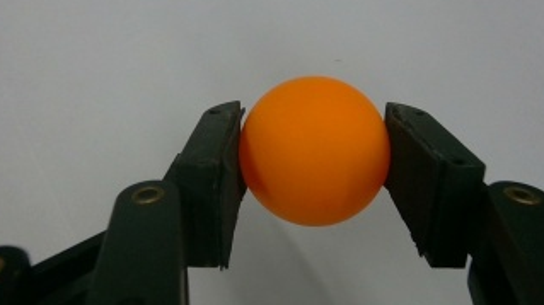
A gripper closing on the orange ball needs an opening of about 3.3 cm.
The orange ball sits 7.5 cm from the camera.
